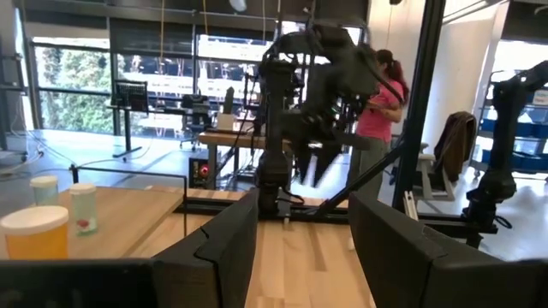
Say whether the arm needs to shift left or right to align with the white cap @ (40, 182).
left
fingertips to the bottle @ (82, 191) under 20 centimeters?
no
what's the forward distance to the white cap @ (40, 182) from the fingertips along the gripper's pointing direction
about 20.9 centimeters
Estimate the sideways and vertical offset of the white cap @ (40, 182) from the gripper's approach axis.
left 30.2 centimeters, down 9.0 centimeters
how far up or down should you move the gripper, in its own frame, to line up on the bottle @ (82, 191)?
down 9.5 centimeters
